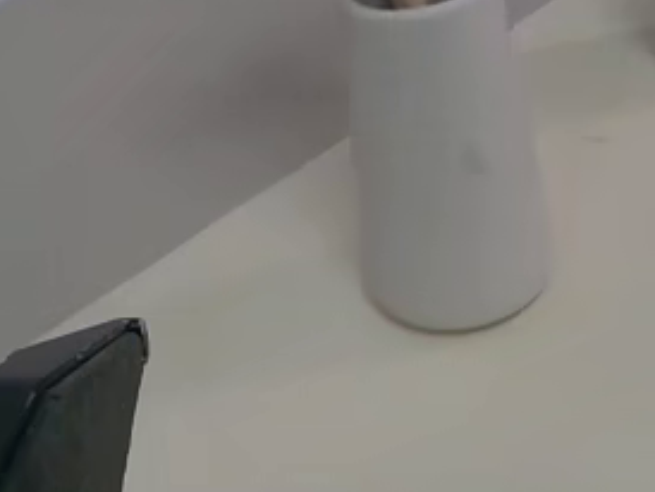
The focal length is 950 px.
### Compare the depth of the spot at (496, 223) and the spot at (63, 373). Which is farther?
the spot at (496, 223)

### How far off is the spot at (352, 342) from whoever took this picture (inches)? Round it.
15 inches

### how far apart the spot at (259, 230) and the spot at (352, 342)
Give it in inches. Round it.
4 inches

### Has the spot at (627, 15) got more than 9.5 inches of space between it and the camera? (yes/no)
yes

### Give the depth of the spot at (259, 230) relative to the camera. Give it in inches. Round it.
18 inches

### Looking at this photo, what's the depth of the spot at (388, 371) (inches)? Round it.
15 inches

### Please tell me the depth of the spot at (421, 380) as seen from the camera. Give it in inches. Round it.
14 inches

